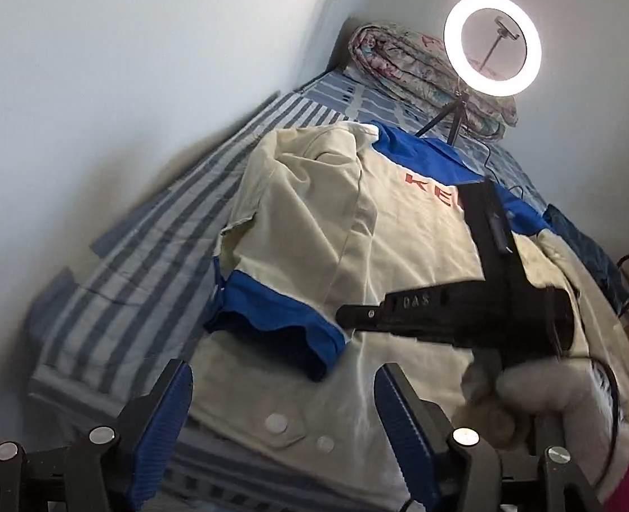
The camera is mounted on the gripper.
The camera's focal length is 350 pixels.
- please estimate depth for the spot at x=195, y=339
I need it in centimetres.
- That's 22.7 cm.
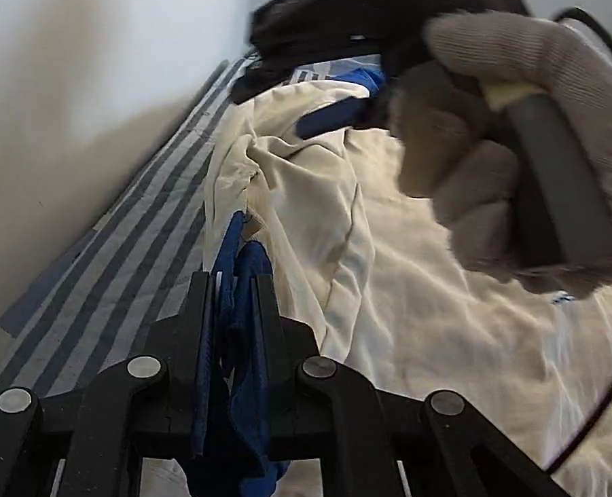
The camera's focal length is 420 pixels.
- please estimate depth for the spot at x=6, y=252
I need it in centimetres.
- That's 22.5 cm.
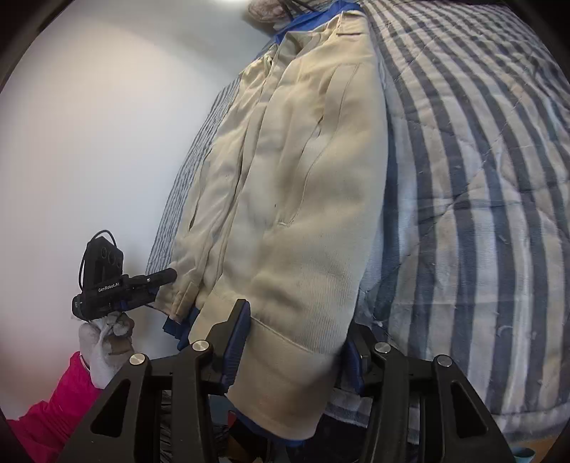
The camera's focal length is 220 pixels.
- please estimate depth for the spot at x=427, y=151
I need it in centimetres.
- That's 9.8 cm.
